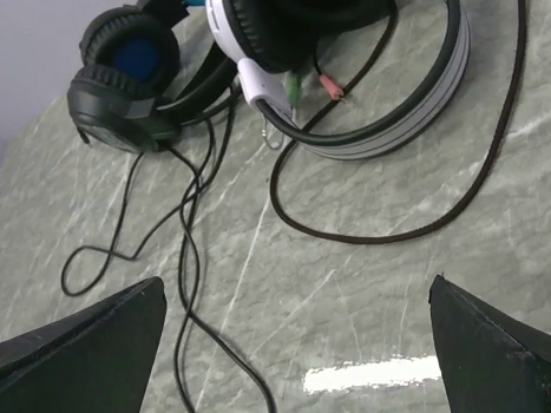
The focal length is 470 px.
direct distance pixel 509,347–pixel 538,287 (cm):
15.4
pixel 509,347 distance from lens (cm):
8.5
camera range to pixel 498,142 (cm):
25.6
further back: pixel 538,287 or pixel 520,120:
pixel 520,120
estimated depth of pixel 51,384 (cm):
8.8
3D distance between pixel 51,384 and pixel 520,120 (cm):
25.8
